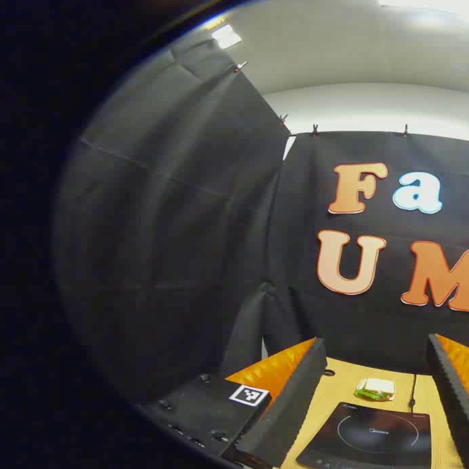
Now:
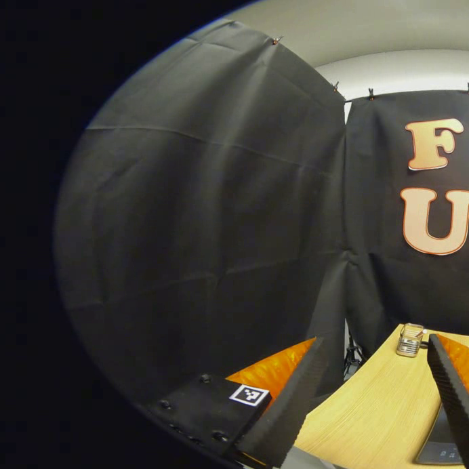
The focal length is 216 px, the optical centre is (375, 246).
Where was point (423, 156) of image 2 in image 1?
[343, 200]
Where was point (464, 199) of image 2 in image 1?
[373, 245]
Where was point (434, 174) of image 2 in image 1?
[351, 218]
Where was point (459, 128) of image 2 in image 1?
[384, 173]
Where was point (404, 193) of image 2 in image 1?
[321, 234]
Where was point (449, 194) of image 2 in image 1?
[360, 239]
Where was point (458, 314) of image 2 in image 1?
[364, 349]
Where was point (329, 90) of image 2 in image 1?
[275, 124]
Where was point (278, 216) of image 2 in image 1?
[202, 245]
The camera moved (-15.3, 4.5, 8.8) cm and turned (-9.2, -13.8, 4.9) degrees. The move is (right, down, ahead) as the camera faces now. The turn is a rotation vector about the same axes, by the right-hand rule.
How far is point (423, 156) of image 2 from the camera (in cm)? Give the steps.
Match in image 1: (343, 200)
Lens distortion: too large to triangulate
Depth by eye ≈ 88.3 cm
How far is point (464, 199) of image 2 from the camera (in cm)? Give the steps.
Match in image 1: (373, 245)
Lens distortion: too large to triangulate
Depth by eye ≈ 82.4 cm
